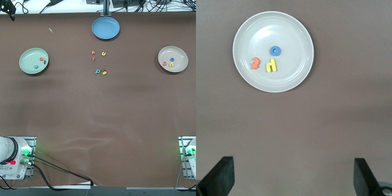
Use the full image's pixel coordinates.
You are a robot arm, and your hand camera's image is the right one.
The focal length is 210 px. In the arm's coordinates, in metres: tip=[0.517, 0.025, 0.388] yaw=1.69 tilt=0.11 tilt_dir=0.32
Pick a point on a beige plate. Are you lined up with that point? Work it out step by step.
Beige plate: pixel (290, 40)
Spot straight below the gripper: (300, 79)
Error right in the picture ≈ -0.024 m
Error up in the picture ≈ 0.099 m
Picture right, in the arm's axes = (cos(yaw), sin(yaw)) = (cos(1.69), sin(1.69)) = (-0.119, 0.993)
Picture up, in the arm's axes = (-sin(yaw), cos(yaw)) = (-0.993, -0.119)
Move = error right × picture right + error up × picture up = -0.024 × (-0.119, 0.993) + 0.099 × (-0.993, -0.119) = (-0.095, -0.036) m
Goal = tip + move = (0.517, 0.025) + (-0.095, -0.036) = (0.422, -0.011) m
Length of the move = √((-0.095)² + (-0.036)²) = 0.102 m
Lined up (within 0.02 m)? 0.102 ≥ 0.02, so no
